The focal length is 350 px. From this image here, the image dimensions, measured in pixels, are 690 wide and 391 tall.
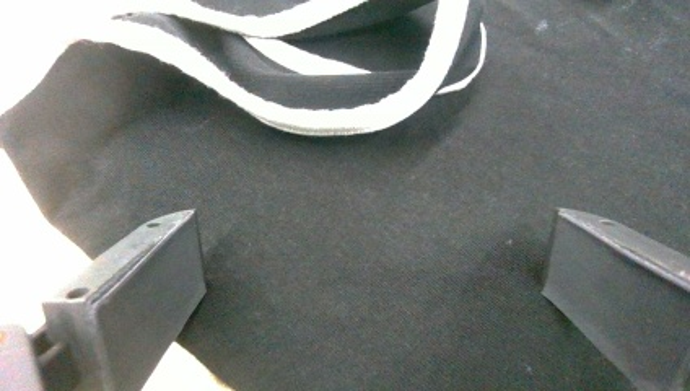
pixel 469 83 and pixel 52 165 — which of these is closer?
pixel 52 165

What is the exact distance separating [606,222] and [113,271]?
0.10m

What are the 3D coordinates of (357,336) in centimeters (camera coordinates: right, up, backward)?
(0.3, -3.6, -9.1)

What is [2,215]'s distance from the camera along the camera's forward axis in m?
0.12

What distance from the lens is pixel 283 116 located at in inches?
4.52

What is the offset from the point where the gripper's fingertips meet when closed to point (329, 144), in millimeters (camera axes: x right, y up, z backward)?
(-15, 26, -15)

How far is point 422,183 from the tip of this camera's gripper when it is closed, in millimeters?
21

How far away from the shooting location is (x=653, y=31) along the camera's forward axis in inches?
6.40

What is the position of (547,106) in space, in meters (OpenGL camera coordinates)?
(0.083, 0.037, -0.144)

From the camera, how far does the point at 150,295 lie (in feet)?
0.22

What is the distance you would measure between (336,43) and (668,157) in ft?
0.44

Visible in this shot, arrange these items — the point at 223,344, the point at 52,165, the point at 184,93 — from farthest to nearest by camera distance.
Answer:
the point at 184,93 → the point at 52,165 → the point at 223,344

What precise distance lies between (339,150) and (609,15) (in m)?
0.15

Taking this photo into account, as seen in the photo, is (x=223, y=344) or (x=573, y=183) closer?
(x=223, y=344)

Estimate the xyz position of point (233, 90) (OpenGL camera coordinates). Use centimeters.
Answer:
(-3.8, 3.5, -11.8)

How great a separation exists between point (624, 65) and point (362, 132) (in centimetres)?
13.1

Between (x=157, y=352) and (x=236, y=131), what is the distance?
84 millimetres

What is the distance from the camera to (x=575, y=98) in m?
0.15

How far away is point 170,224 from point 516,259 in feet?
0.30

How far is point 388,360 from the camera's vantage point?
0.09 meters

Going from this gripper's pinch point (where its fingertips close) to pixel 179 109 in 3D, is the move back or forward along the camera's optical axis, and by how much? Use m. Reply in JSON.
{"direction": "forward", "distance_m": 0.025}

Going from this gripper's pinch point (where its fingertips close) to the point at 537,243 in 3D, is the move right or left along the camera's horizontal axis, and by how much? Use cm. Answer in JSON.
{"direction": "right", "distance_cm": 4.6}

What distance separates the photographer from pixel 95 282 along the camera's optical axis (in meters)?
0.06

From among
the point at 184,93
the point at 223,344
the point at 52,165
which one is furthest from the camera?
the point at 184,93

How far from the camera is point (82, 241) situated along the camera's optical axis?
0.10 metres

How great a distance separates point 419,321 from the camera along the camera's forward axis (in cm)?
9.3

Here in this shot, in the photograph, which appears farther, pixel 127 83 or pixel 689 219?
pixel 127 83
